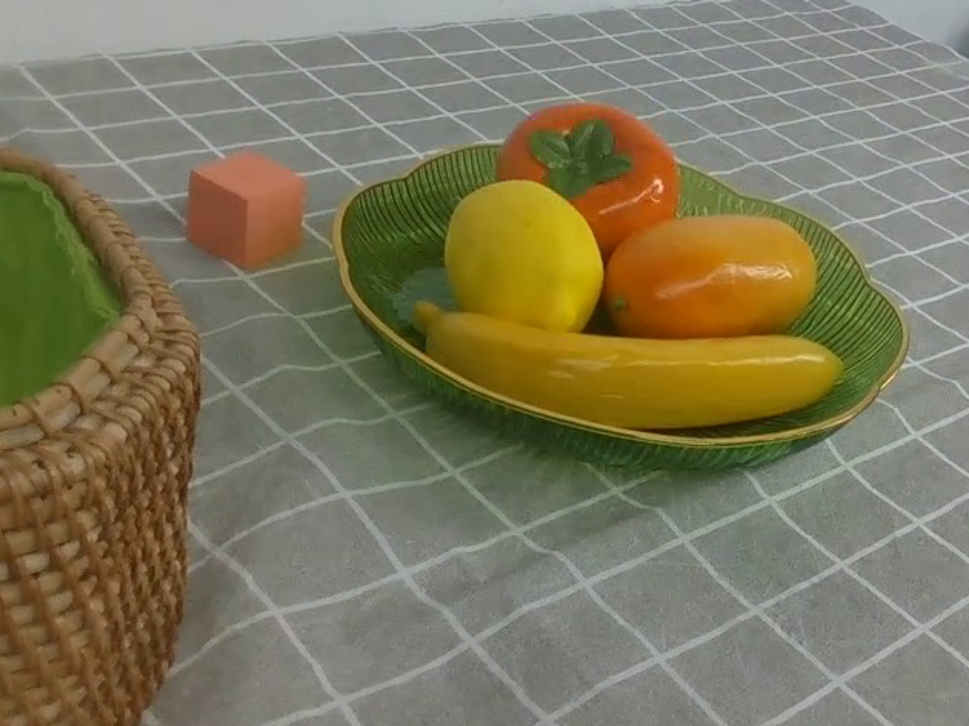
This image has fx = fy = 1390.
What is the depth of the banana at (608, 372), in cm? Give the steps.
True size ≈ 16.6 cm
Edge pixels: (430, 356), (827, 393)
Size in the image = √((827 − 430)² + (393 − 356)²) = 399 px
Distance from the camera = focal length × true size ÷ size in the image = 1390 × 16.6 ÷ 399 = 57.8 cm
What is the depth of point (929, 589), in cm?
53.7
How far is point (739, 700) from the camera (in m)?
0.466
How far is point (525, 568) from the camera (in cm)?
49.6
